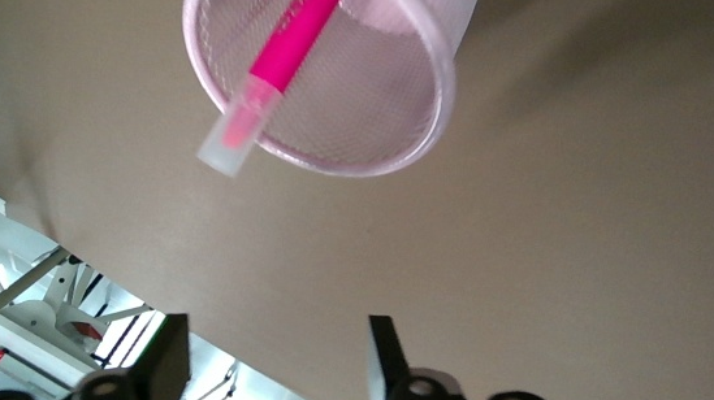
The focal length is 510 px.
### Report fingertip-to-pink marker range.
6.6 centimetres, roughly.

